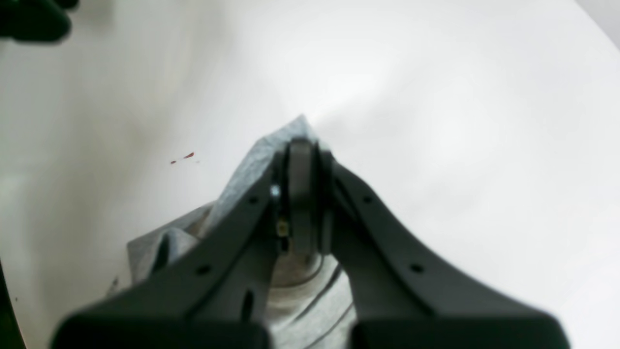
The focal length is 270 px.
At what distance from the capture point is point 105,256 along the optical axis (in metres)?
0.24

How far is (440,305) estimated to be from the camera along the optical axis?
0.05 m

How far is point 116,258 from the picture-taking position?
24.1 cm
